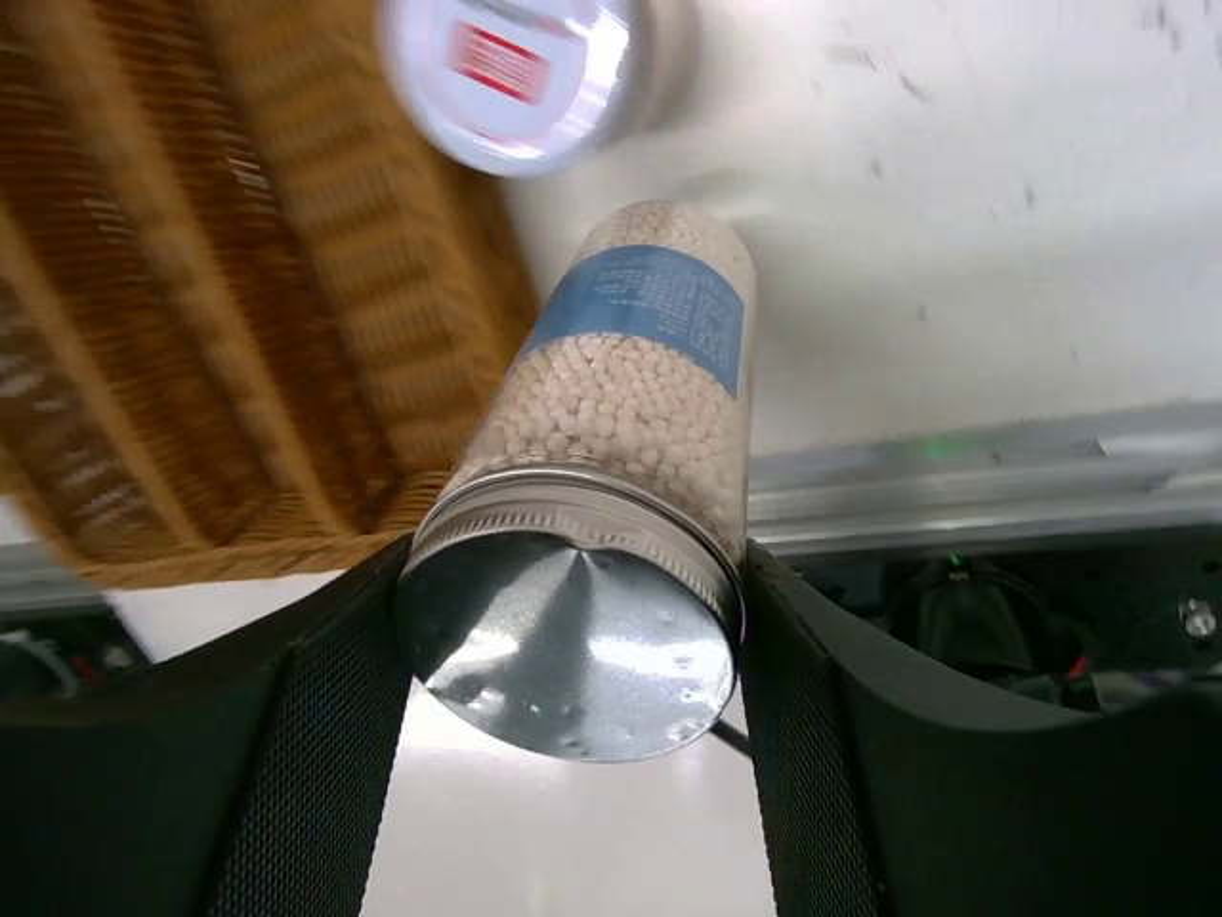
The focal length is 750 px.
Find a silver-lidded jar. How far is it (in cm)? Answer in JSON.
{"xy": [569, 593], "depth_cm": 11.2}
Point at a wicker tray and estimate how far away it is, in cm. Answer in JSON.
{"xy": [270, 304], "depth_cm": 29.6}
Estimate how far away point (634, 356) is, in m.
0.146
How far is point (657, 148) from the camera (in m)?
0.270
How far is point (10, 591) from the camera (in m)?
0.520
